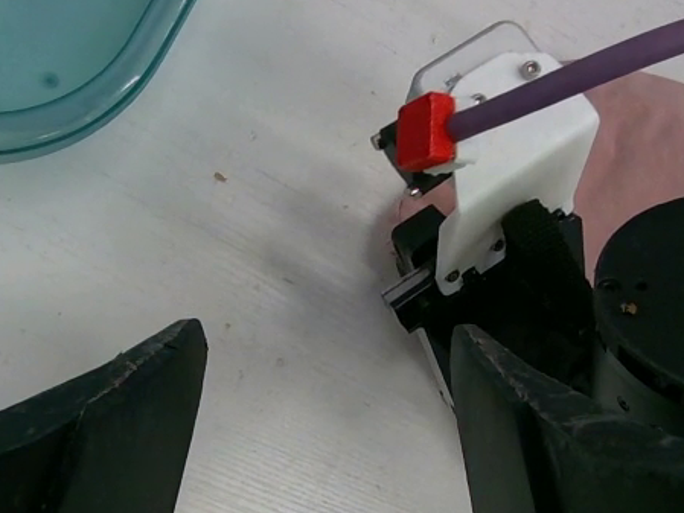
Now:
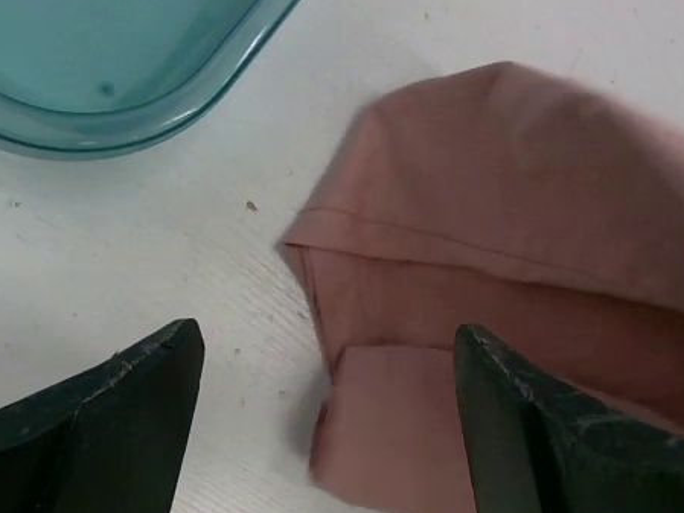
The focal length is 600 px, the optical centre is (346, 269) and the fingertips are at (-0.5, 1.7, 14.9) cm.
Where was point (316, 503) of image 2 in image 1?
[330, 463]
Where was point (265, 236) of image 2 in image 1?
[239, 205]
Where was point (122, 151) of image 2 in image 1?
[73, 139]
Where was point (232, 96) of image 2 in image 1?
[174, 61]
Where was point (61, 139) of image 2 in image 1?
[10, 140]
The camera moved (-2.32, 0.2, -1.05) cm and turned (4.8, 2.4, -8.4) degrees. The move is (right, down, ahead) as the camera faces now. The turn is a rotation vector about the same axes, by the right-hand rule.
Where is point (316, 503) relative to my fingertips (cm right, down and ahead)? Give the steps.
Match in image 1: (330, 463)
Lens distortion: small
With the camera's turn undone = (330, 463) rotated by (-4.8, -2.4, 8.4) degrees = (271, 514)
Disparity in x = 271 − 316 = -45 px
Pixels from centre = 271 − 346 = -75 px
Depth = (focal length × move right − pixels from centre × move ahead) / disparity = (600 × (-2.32) − (-75) × (-1.05)) / (-45) = (-1392 − 78.75) / (-45) = -1470.75 / (-45) = 32.7 cm
Right of the camera = (x − centre x) × depth / focal length = (316 − 346) × 32.7 / 600 = -1.6 cm
Down from the camera = (y − centre y) × depth / focal length = (503 − 269) × 32.7 / 600 = 12.8 cm
From the fingertips = (right, down, depth) − fingertips = (-1.6, 12.8, 32.7) − (-0.5, 1.7, 14.9) = (-1.1, 11.1, 17.8) cm
Is that point where the fingertips would close? no
